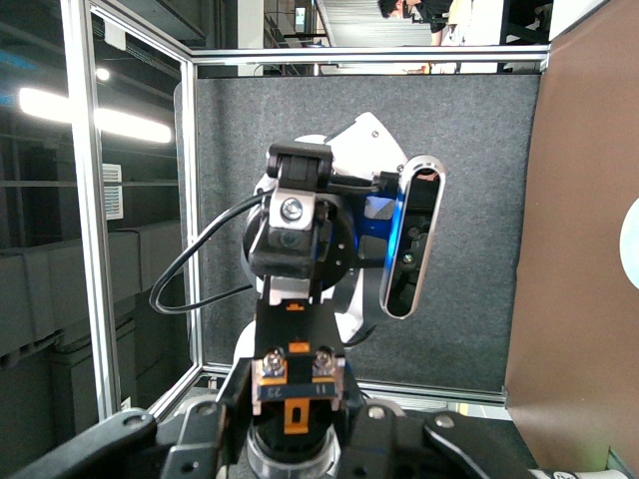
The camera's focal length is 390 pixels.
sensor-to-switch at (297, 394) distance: 5.2 inches
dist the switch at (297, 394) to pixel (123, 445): 2.1 inches
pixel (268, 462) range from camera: 5.6 inches
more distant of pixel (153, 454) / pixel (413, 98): Pixel (413, 98)
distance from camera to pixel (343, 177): 9.0 inches
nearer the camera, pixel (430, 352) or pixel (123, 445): Pixel (123, 445)
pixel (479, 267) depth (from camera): 53.9 inches
